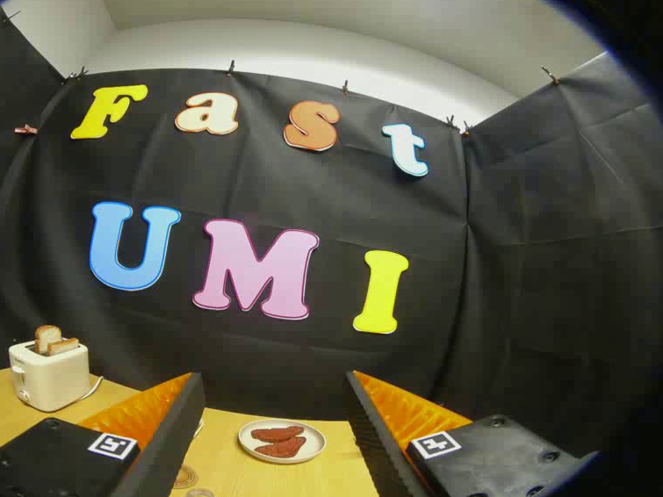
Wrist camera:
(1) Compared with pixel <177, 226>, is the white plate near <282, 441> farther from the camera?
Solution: Nope
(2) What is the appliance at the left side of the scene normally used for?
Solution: It is normally used for toasting slices of bread.
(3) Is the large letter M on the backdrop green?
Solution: No, the large letter M is pinkish purple rather than green.
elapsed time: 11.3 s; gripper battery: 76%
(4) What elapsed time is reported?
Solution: The reported elapsed time is 11.3 seconds.
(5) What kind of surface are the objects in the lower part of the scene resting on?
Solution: They are resting on a light wooden tabletop.
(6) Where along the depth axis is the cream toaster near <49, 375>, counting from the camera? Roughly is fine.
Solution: Roughly 31 cm
